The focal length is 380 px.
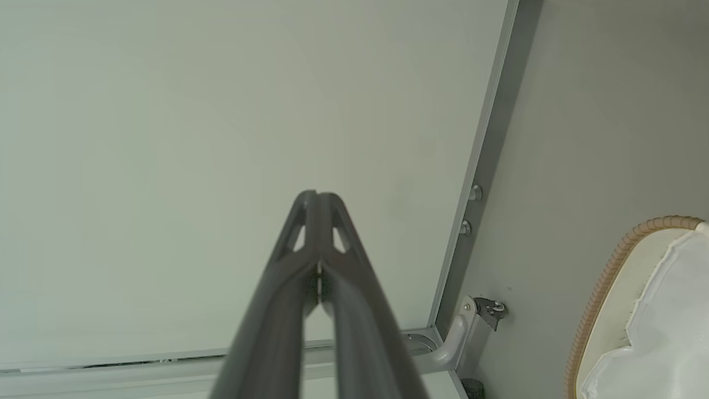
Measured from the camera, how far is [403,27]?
2.026ft

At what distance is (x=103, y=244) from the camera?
2.333 ft

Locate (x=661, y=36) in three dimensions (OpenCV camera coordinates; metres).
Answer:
(0.377, -0.201, 0.491)

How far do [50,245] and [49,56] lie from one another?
0.38m

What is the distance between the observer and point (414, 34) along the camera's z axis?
627 millimetres

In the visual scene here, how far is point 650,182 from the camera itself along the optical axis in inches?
20.72

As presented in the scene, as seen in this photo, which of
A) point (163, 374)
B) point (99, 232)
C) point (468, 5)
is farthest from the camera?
point (163, 374)

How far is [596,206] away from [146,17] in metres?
0.73

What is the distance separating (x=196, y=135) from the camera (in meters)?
0.64

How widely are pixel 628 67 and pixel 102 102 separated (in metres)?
0.78

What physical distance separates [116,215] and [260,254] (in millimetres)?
296

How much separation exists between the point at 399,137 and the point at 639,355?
454 mm

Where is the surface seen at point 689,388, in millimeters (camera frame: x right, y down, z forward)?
(346, 196, 437)

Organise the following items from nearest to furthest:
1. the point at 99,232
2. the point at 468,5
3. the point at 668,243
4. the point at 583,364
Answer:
the point at 668,243, the point at 583,364, the point at 468,5, the point at 99,232

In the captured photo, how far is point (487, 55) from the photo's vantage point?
0.68 m

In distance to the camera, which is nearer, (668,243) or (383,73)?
(668,243)

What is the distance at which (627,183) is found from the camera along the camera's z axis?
1.828 feet

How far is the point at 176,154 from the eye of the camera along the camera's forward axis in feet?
2.13

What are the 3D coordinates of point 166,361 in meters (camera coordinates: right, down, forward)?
(-0.461, 0.400, 0.913)

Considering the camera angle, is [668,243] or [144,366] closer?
[668,243]

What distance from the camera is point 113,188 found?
651mm

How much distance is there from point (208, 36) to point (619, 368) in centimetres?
68.3

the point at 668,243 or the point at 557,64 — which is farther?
the point at 557,64
